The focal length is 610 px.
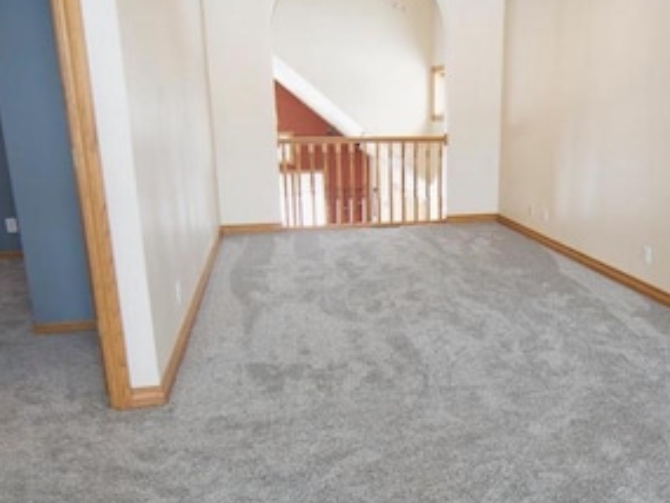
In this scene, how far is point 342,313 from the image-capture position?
3900mm

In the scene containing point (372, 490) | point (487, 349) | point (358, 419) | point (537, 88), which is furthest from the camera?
point (537, 88)

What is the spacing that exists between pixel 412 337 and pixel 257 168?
3286mm

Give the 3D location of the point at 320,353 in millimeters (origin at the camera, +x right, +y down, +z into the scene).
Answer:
(-46, 551, 3303)

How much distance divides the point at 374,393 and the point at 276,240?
338 cm

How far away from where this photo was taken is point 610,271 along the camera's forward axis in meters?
4.35

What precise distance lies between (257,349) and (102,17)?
1.75 metres

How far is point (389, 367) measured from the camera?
3.07 m

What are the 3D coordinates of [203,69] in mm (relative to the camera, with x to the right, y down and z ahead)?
(-1093, -1595, 5711)

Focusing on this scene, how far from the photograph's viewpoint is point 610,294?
13.0 feet

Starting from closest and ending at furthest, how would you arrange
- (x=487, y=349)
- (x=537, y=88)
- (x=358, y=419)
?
(x=358, y=419)
(x=487, y=349)
(x=537, y=88)

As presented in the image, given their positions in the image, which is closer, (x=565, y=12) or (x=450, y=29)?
(x=565, y=12)

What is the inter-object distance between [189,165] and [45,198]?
96 centimetres

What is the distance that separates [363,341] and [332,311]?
1.86ft

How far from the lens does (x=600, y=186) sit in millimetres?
4450

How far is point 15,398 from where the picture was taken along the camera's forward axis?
119 inches

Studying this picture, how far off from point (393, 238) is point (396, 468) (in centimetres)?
379

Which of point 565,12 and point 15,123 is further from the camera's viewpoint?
point 565,12

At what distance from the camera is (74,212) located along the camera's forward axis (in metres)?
3.70

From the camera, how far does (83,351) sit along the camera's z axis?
3510mm

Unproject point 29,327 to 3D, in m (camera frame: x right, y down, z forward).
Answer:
(-1.72, 0.46, 3.91)

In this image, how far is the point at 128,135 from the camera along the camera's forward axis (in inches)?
103

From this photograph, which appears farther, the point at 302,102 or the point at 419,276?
the point at 302,102
